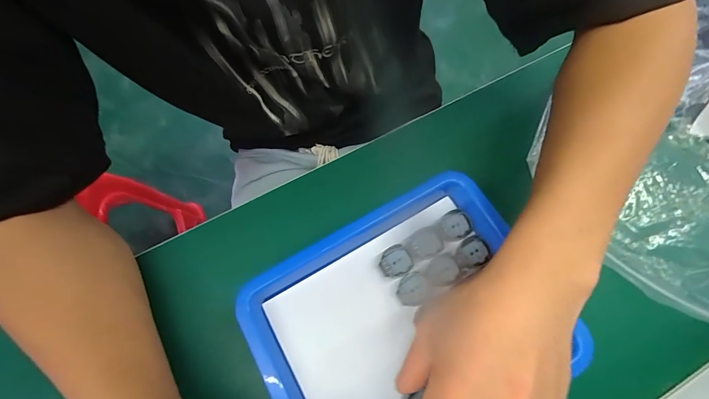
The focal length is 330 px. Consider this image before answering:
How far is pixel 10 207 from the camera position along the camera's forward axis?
0.221 meters

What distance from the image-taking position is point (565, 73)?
248 millimetres

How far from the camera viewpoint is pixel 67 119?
24.4 cm

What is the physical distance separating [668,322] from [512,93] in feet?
0.783

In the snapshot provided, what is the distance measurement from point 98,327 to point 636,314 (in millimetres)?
415

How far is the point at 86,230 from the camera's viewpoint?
250mm

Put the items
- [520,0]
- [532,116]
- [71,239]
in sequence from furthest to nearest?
[532,116] > [520,0] > [71,239]

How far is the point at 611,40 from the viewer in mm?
213

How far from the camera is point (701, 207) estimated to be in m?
0.294

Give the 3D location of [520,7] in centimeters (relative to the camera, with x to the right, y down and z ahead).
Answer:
(13.4, -15.5, 26.3)

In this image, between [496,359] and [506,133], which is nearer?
[496,359]

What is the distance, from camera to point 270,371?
0.237 meters

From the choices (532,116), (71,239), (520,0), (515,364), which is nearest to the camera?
(515,364)

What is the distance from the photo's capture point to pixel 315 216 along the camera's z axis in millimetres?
353

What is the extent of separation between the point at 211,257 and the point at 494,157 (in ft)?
0.976

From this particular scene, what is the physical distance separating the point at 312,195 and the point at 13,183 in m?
0.228

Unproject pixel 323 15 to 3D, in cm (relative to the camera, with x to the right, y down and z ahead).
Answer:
(-2.5, -14.9, 26.4)

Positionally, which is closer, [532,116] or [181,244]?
[181,244]

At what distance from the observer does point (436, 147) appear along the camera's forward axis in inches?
14.29

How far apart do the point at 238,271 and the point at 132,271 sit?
3.21 inches

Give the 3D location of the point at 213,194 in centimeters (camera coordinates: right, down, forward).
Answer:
(-47.6, -1.6, 110.1)

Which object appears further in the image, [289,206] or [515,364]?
[289,206]

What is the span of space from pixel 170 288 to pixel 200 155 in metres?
0.965
